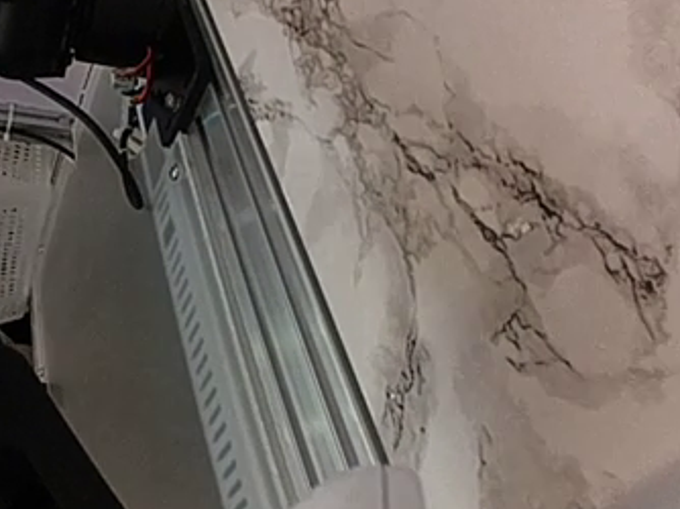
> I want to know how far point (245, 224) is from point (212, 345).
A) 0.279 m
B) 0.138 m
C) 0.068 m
C
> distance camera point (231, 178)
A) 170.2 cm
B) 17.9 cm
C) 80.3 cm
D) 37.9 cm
D
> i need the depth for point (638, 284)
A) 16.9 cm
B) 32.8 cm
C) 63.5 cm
A
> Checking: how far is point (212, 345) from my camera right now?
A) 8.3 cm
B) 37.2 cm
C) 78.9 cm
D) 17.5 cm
B
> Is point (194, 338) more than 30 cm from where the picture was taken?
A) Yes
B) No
A
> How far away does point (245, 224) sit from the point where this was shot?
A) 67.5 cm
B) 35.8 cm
B
